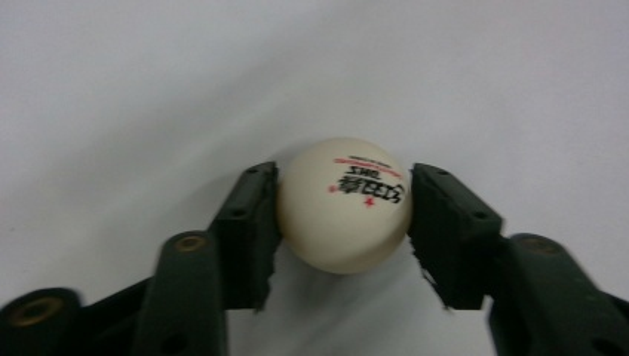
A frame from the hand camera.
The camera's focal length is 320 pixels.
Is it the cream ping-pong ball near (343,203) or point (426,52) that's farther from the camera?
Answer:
point (426,52)
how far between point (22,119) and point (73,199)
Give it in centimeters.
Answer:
Roughly 3.6 cm.
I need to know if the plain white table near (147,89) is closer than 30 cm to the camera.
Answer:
yep
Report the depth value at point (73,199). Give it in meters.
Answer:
Its depth is about 0.112 m.
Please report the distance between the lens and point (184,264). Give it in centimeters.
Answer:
It's 6.2 cm away.
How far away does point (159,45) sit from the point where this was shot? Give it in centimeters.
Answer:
12.2 cm, roughly.
